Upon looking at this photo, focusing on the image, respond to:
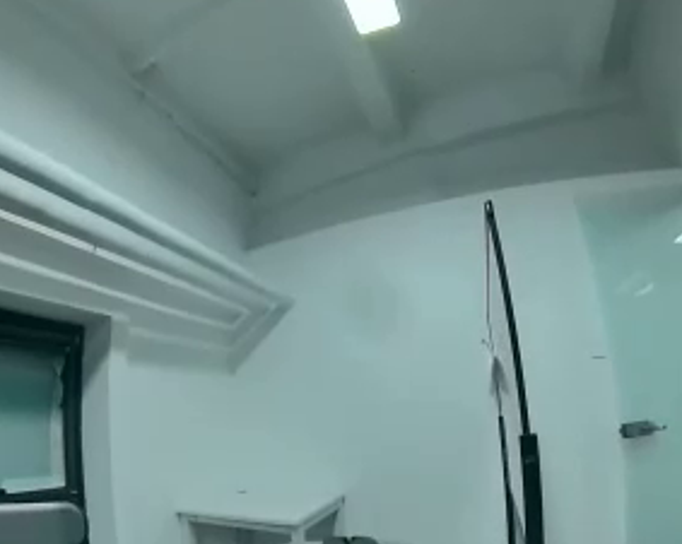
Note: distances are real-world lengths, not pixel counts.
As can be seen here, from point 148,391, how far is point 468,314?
74.90 inches

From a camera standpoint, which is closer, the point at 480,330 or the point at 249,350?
the point at 480,330

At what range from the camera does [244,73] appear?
238.1 centimetres

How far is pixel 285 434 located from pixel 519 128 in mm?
2700

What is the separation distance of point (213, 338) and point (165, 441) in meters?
0.823

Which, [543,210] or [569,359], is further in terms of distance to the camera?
[543,210]

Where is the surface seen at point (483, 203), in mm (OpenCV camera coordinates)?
(894, -459, 2275)

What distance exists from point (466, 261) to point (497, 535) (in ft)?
5.305

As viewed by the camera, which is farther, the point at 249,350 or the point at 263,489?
the point at 249,350

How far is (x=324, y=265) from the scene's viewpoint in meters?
2.551

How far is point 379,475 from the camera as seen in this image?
1.910 m

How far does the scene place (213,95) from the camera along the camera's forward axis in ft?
8.147

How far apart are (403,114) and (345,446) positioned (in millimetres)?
2488

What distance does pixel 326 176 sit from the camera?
2.932 m

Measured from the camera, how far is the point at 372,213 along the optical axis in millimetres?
2664

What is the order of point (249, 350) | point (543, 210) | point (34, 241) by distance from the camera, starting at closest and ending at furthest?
point (34, 241), point (543, 210), point (249, 350)

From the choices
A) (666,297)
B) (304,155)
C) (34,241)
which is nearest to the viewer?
(34,241)

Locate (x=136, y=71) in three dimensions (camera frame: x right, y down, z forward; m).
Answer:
(-1.238, -1.296, 2.058)

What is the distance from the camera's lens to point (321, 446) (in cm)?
210.6

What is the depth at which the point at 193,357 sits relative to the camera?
2250 mm

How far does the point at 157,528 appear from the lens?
1537 mm

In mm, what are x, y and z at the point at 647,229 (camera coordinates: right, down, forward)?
(1777, -337, 1808)

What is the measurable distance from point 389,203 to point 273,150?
1126 millimetres
